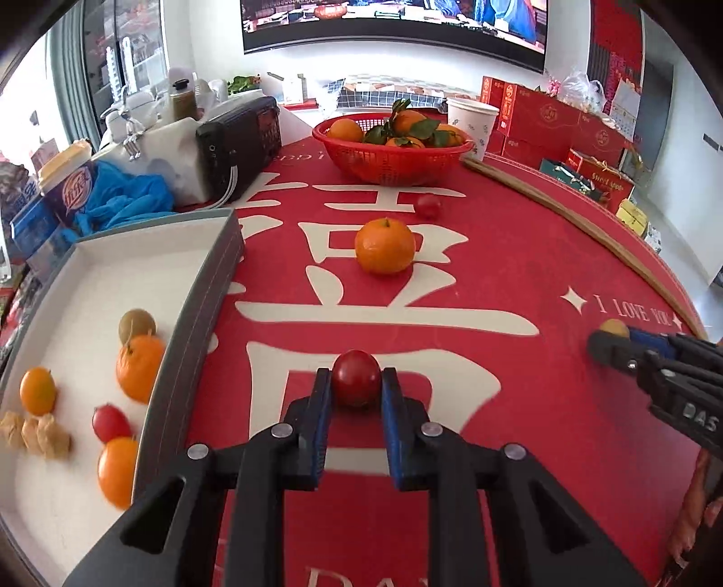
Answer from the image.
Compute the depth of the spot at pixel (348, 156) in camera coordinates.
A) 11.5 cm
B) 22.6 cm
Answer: B
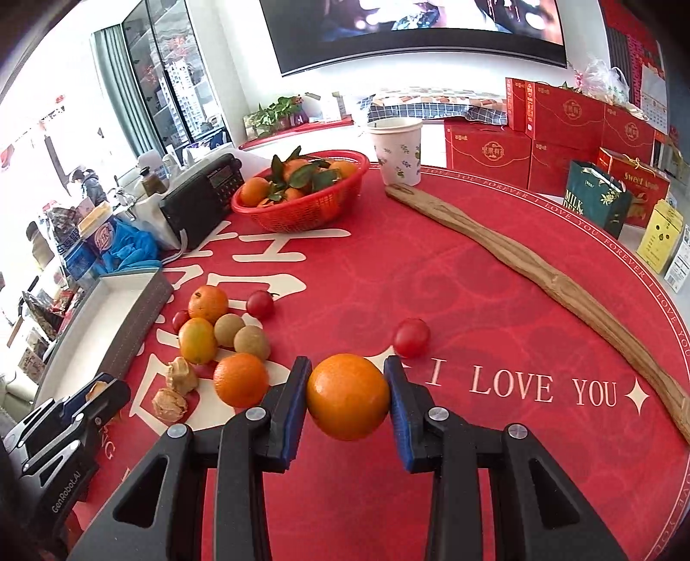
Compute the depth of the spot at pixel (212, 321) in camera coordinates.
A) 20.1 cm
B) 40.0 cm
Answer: A
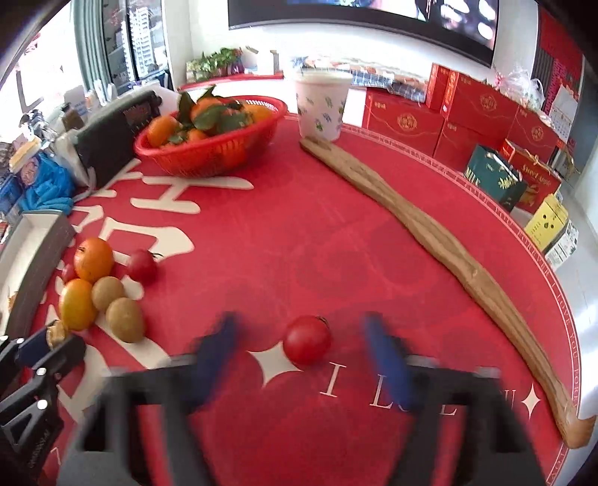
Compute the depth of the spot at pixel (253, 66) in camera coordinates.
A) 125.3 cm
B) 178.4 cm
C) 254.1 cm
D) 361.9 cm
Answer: A
